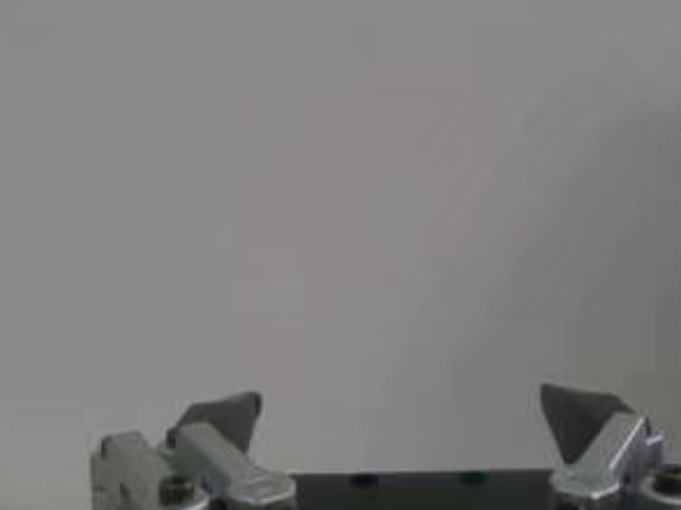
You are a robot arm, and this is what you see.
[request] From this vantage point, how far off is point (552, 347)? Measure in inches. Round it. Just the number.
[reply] 24
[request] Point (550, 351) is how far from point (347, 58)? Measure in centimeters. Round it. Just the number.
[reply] 29
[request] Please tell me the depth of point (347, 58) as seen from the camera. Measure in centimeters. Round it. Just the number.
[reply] 57
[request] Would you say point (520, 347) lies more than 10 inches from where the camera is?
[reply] Yes
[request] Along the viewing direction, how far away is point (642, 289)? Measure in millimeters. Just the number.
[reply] 643
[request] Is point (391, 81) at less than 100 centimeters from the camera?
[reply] Yes
